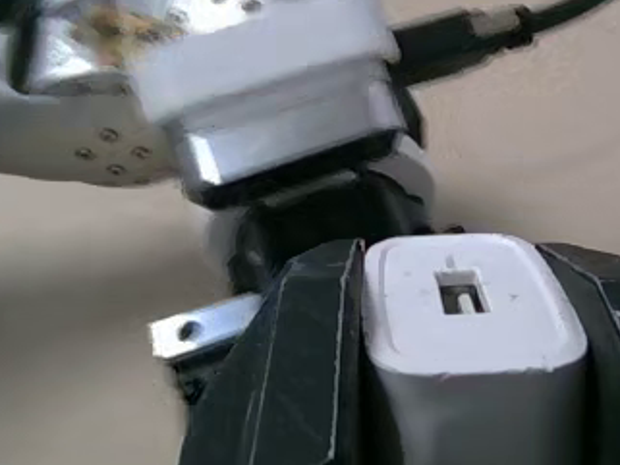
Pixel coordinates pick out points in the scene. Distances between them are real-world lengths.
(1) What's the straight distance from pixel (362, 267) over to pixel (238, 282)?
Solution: 11.6 centimetres.
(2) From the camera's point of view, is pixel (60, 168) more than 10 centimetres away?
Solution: Yes.
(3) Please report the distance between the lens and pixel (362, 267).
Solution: 8.6 centimetres.
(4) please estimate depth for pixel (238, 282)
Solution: 19.9 centimetres.
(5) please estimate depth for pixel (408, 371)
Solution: 6.9 centimetres.
